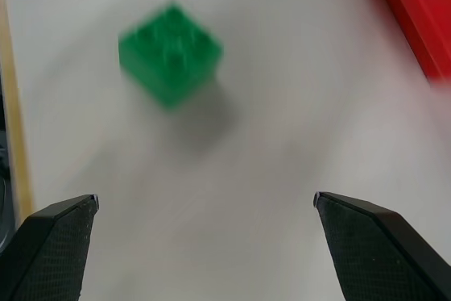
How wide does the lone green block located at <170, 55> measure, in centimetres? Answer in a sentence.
The lone green block located at <170, 55> has a width of 4.1 cm.
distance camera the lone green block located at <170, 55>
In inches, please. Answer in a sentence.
From the viewpoint of this photo, the lone green block located at <170, 55> is 5.5 in away.
